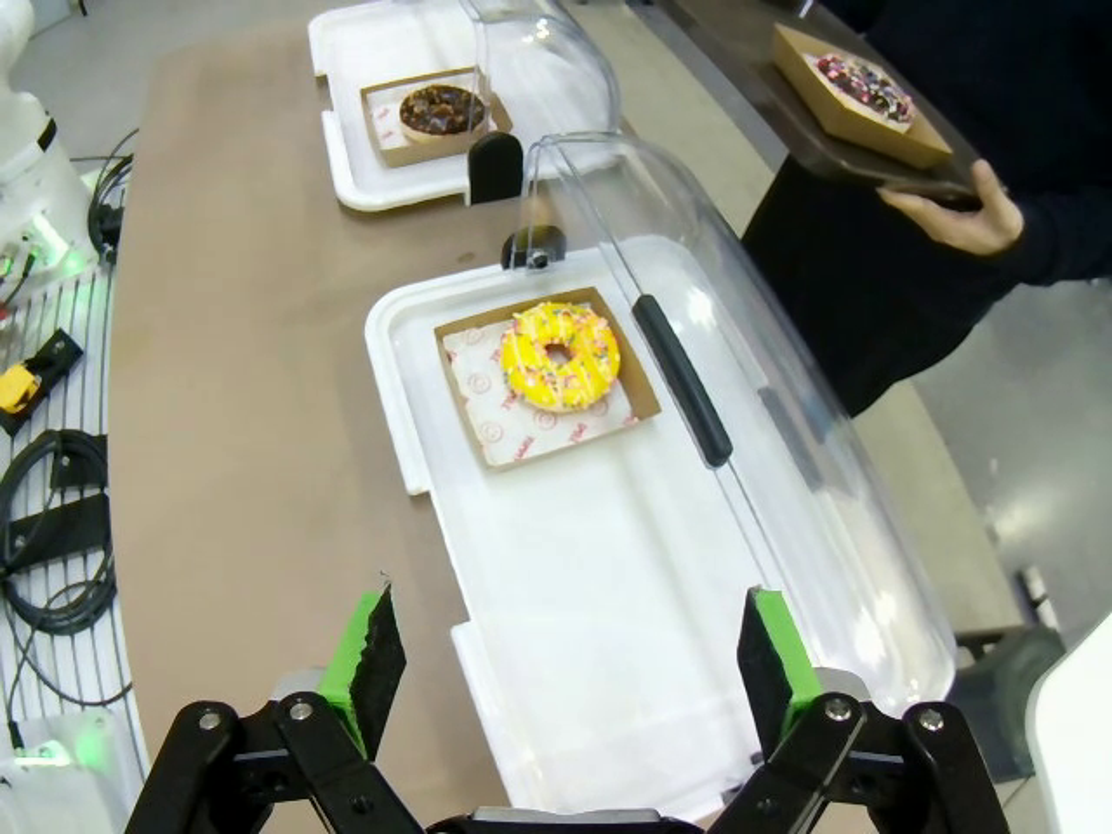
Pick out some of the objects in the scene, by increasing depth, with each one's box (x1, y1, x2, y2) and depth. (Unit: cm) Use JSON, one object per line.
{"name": "clear plastic dome lid", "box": [511, 134, 956, 714], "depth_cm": 30.3}
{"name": "white plastic tray", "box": [365, 238, 952, 818], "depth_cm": 44.2}
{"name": "yellow frosted donut", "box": [500, 302, 620, 412], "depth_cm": 48.5}
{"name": "brown cardboard box", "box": [434, 287, 660, 469], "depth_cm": 49.6}
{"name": "black and yellow device", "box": [0, 328, 83, 436], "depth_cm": 57.6}
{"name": "chocolate donut", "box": [400, 85, 486, 142], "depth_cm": 61.3}
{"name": "brown cardboard box", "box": [360, 68, 513, 167], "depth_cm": 63.7}
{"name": "white plastic tray", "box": [308, 0, 610, 212], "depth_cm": 71.4}

